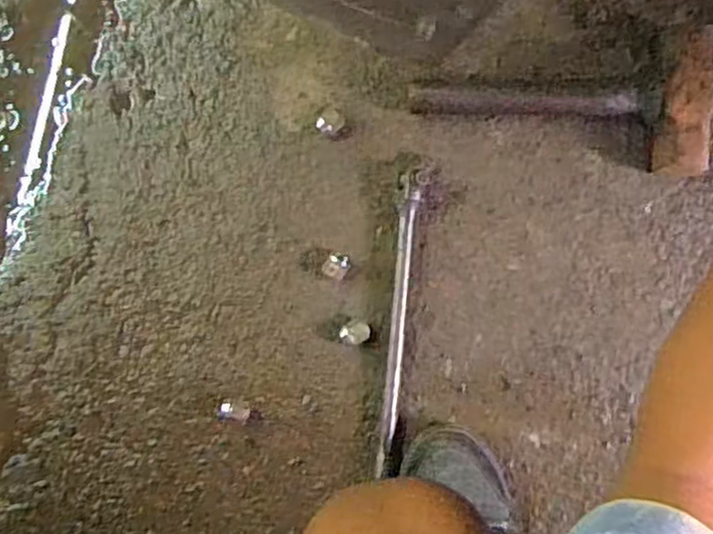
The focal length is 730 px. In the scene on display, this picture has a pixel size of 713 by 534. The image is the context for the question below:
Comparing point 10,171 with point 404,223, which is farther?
point 10,171

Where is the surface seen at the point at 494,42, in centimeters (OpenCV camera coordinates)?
(13.1, -21.3, 69.1)

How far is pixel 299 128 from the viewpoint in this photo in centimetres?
70.3

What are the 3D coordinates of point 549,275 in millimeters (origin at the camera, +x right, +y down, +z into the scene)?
(176, 8, 668)

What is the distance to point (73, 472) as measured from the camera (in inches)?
27.44

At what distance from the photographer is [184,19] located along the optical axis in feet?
2.367

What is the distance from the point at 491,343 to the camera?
66.6 centimetres

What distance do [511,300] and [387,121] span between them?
204 millimetres

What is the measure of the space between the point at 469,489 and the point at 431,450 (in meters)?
0.048

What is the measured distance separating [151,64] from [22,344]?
30.7cm

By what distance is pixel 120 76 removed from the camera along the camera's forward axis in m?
0.723

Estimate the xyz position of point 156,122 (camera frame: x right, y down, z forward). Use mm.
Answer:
(-199, -143, 715)

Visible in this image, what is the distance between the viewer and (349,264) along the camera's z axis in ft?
2.238

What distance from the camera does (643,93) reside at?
65.9 centimetres

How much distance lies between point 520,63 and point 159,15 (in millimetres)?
356

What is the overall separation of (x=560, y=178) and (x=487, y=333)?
15.8 cm

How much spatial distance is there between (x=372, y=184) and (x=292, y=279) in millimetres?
119

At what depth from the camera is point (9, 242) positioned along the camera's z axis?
0.719 m

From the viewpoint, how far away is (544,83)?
0.675 meters
